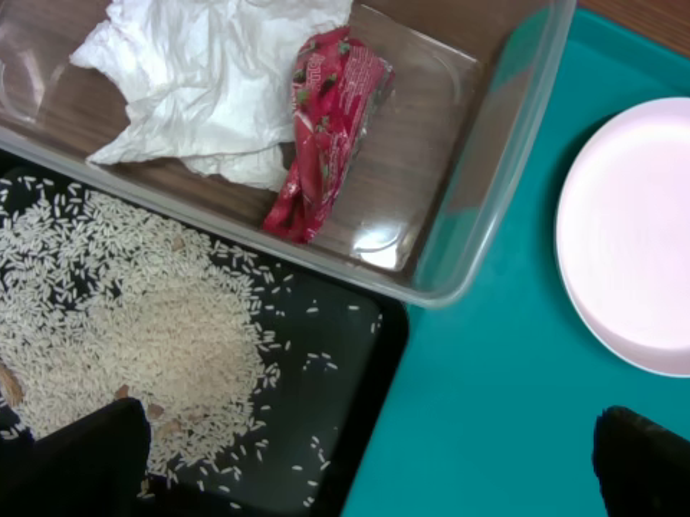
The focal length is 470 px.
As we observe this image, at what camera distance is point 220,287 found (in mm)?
297

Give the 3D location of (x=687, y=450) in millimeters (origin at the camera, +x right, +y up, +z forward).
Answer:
(54, -30, 69)

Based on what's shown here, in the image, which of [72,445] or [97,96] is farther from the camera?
[97,96]

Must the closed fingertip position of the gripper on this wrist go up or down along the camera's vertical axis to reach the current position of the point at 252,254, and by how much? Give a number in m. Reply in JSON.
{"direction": "up", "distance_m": 0.036}

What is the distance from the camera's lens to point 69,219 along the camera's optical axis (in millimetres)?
293

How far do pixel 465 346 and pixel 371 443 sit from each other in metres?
0.087

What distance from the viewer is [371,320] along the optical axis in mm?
303

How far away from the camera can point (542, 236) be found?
1.019 feet

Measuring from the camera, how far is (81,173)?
0.214 m

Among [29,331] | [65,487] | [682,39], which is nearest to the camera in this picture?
[65,487]

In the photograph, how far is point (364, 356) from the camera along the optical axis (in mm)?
302

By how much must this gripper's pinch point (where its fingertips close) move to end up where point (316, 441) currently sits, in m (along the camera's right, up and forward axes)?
(-0.023, -0.083, 0.205)

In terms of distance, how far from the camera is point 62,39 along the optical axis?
298 mm

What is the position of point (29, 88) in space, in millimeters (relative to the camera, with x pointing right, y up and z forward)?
(-193, 104, 296)

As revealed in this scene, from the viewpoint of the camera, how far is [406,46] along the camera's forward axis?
30.7 centimetres

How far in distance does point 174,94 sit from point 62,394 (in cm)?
19.1

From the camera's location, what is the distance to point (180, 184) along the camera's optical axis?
29.6 cm

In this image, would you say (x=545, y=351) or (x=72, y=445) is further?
(x=545, y=351)

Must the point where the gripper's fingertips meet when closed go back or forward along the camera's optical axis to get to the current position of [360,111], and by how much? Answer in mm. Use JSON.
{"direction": "forward", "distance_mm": 170}

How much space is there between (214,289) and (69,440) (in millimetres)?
225

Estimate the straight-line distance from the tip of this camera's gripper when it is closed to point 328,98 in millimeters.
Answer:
204

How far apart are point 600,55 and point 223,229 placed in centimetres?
28.6

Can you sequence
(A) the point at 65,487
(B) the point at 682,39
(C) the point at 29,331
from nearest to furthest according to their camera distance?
(A) the point at 65,487 < (C) the point at 29,331 < (B) the point at 682,39

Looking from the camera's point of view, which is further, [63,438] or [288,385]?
[288,385]

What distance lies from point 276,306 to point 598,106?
10.22 inches

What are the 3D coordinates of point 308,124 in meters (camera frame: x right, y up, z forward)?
(-0.019, 0.071, 0.250)

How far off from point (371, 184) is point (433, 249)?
0.203ft
